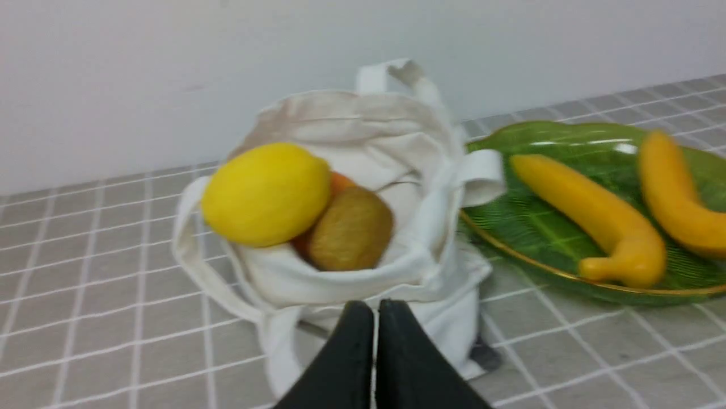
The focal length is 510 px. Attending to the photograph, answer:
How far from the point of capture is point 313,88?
0.57 metres

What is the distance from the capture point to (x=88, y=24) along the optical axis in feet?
1.54

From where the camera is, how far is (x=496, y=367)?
12.60 inches

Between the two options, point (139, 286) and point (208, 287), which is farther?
point (139, 286)

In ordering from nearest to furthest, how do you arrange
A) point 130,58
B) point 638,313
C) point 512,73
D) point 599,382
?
point 599,382, point 638,313, point 130,58, point 512,73

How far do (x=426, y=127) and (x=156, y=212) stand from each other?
268 mm

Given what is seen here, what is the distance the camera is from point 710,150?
546 millimetres

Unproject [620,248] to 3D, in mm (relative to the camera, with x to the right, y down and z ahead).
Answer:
(172, 25, 348)

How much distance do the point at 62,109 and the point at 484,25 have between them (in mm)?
450

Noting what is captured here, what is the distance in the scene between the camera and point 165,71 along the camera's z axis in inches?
20.09

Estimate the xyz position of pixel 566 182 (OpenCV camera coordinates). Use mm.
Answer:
(168, -24, 429)

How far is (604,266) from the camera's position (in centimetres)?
32.9

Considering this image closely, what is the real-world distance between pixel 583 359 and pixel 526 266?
6.9 centimetres

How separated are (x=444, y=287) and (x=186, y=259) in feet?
0.56

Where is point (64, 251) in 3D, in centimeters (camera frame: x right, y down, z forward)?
(-25.9, 3.5, 44.4)

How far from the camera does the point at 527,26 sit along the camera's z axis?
59.3 centimetres

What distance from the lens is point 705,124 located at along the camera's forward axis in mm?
599

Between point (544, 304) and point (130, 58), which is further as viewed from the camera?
point (130, 58)

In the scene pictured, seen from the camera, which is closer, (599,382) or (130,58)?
(599,382)

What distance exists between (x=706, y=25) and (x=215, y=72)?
607mm

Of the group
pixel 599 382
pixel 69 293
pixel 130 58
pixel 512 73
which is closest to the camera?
pixel 599 382

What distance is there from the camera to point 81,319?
0.38 metres

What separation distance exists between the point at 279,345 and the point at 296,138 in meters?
0.22
